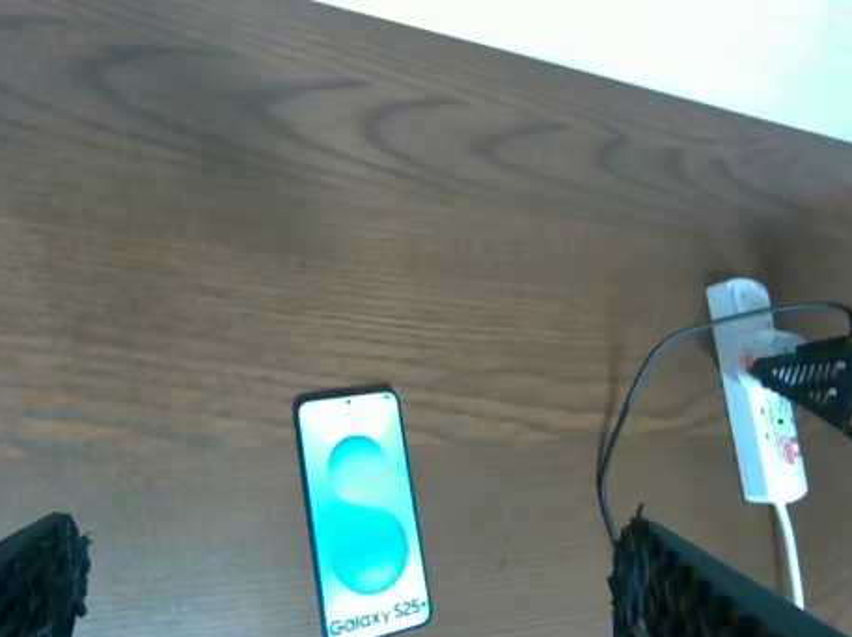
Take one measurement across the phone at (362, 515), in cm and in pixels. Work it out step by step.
Actual size ≈ 7.3 cm
Edges: (309, 523), (414, 508)
Size in pixels = √((414 − 309)² + (523 − 508)²) = 106 px
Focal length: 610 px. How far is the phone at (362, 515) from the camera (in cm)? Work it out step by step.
Distance from the camera = focal length × actual size / size in pixels = 610 × 7.3 / 106 = 42.0 cm
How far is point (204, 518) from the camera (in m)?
0.37
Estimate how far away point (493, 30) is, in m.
0.53
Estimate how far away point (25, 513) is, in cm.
33.3
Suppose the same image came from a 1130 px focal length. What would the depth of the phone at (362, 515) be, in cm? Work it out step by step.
Distance from the camera = focal length × actual size / size in pixels = 1130 × 7.3 / 106 = 77.8 cm
